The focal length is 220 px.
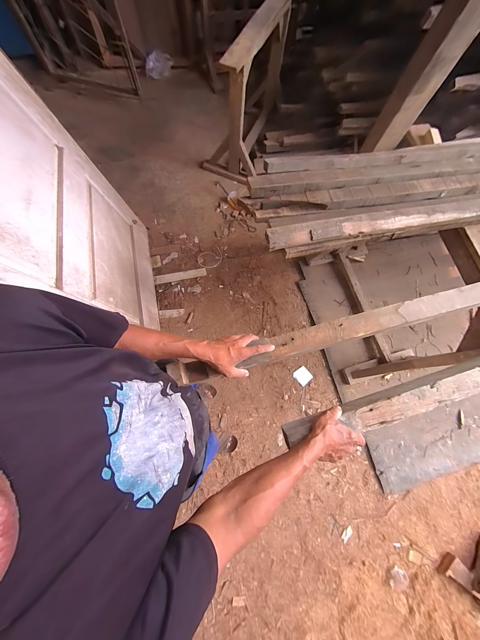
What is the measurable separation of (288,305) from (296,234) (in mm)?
847

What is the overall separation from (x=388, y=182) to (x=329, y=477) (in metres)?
1.487

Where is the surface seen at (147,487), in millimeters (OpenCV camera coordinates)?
(-109, 198, 260)

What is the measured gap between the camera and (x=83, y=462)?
0.668 feet

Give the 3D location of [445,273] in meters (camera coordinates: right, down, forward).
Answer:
(1.512, -0.340, 1.623)

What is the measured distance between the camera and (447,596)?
1105 millimetres

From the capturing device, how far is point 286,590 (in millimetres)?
1105

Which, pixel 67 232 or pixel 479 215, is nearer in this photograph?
pixel 479 215

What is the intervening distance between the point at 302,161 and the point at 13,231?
3.157ft

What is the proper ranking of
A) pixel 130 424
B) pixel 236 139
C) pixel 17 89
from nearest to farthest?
pixel 130 424 < pixel 17 89 < pixel 236 139

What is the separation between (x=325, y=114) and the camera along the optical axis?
184.3 cm

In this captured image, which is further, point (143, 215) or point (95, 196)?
point (143, 215)

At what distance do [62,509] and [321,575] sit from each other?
1612mm

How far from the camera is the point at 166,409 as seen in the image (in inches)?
15.15

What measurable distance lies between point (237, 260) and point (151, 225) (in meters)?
0.760

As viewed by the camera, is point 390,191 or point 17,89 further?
point 17,89

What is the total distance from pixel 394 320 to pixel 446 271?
61.64 inches

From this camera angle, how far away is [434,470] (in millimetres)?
1277

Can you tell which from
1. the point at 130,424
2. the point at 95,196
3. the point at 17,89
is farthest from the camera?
the point at 95,196

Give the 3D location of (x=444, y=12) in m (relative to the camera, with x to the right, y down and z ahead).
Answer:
(0.607, -0.912, 0.653)

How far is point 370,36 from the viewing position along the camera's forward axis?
4.848 ft

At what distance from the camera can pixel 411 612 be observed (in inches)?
42.33

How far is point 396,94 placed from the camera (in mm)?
813
